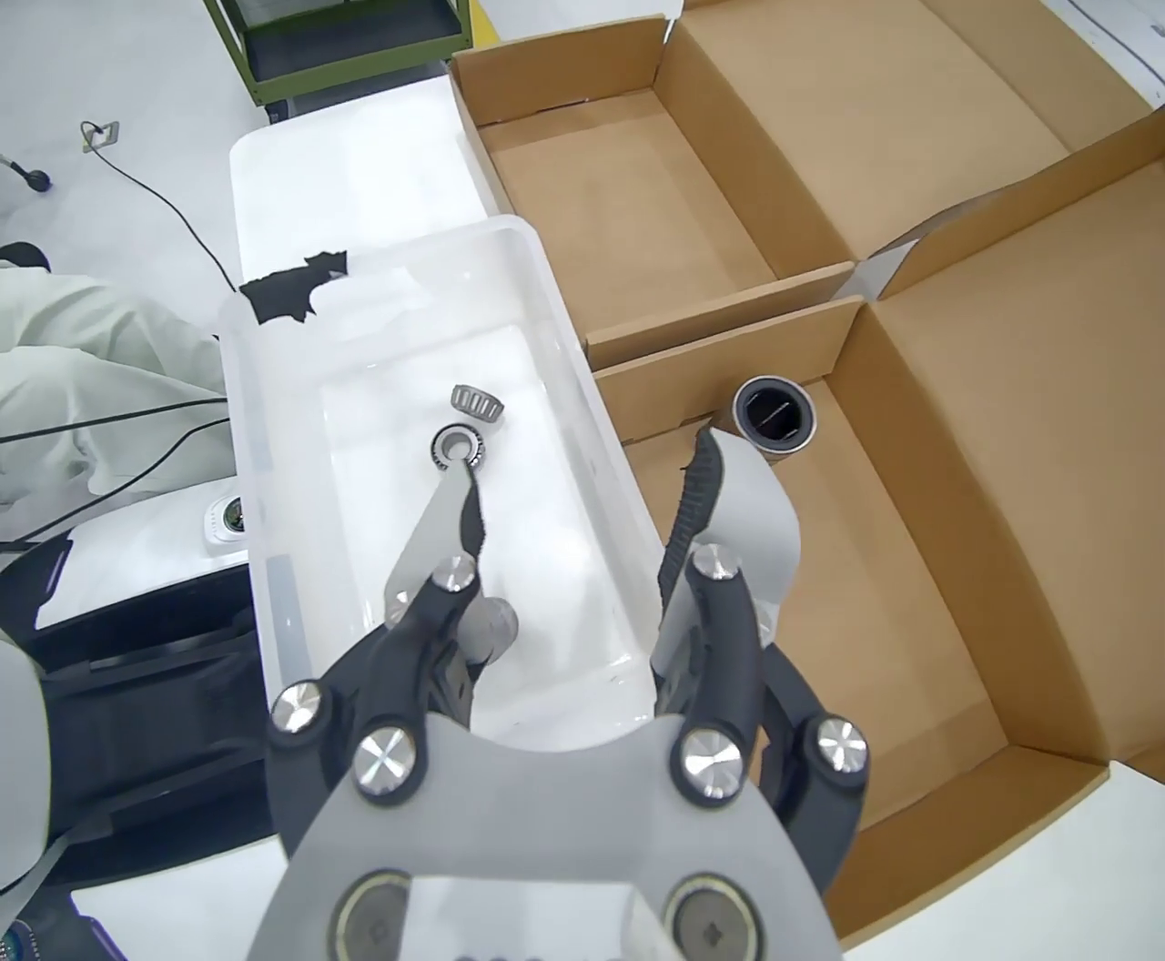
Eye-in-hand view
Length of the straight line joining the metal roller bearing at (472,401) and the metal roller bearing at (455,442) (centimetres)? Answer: The direct distance between the metal roller bearing at (472,401) and the metal roller bearing at (455,442) works out to 3.6 cm.
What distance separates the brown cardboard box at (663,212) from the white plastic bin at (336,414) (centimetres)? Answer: The Euclidean distance from the brown cardboard box at (663,212) to the white plastic bin at (336,414) measures 32.6 cm.
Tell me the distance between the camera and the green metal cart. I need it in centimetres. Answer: Relative to the camera, the green metal cart sits at a depth of 115.6 cm.
